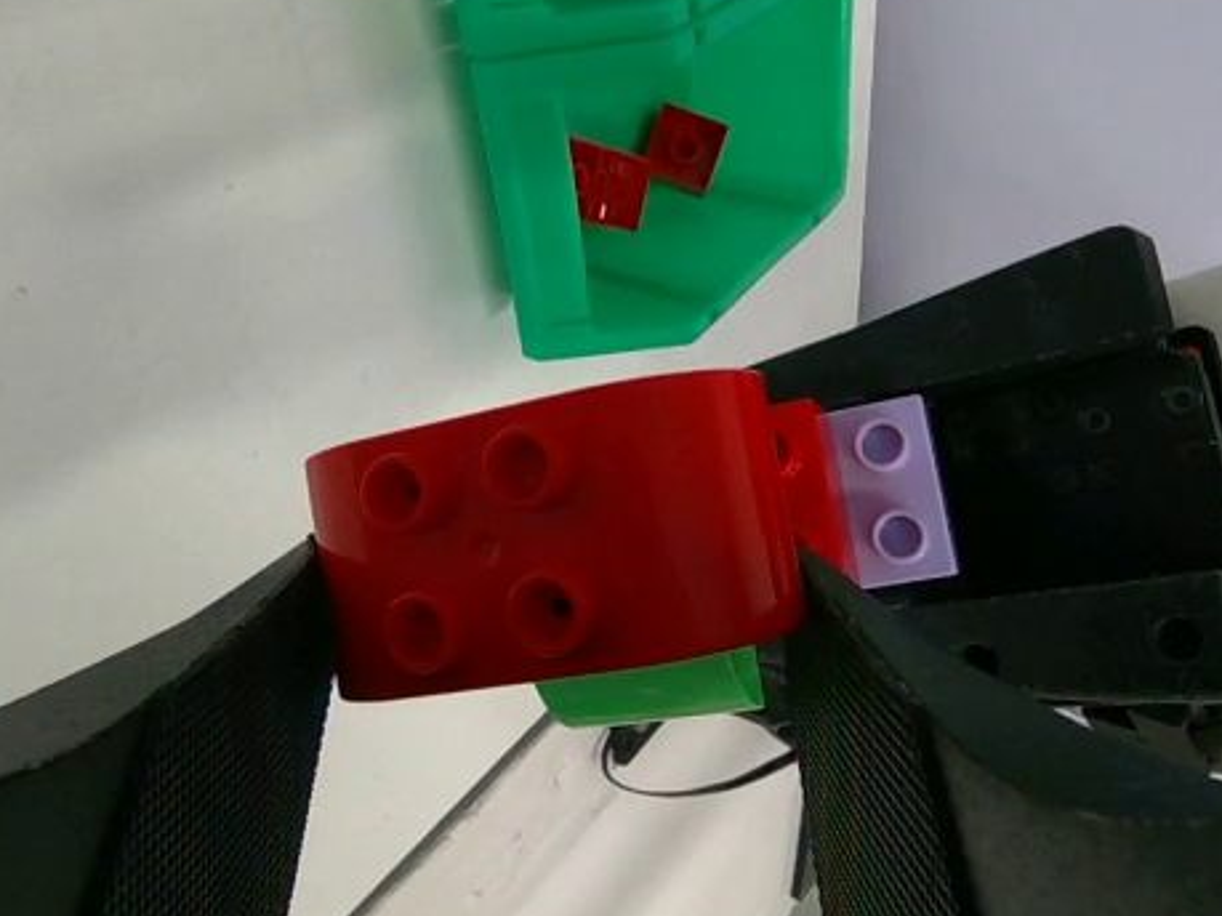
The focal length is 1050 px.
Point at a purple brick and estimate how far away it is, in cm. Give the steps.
Location: (882, 440)
Edges: (874, 406), (909, 581)
Span in the image = √((909 − 874)² + (581 − 406)²) = 178 px
True span ≈ 3.0 cm
Depth = focal length × true span ÷ span in the image = 1050 × 3.0 ÷ 178 = 17.7 cm
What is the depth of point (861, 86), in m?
0.673
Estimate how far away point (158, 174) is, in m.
0.295
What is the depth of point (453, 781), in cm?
50.2
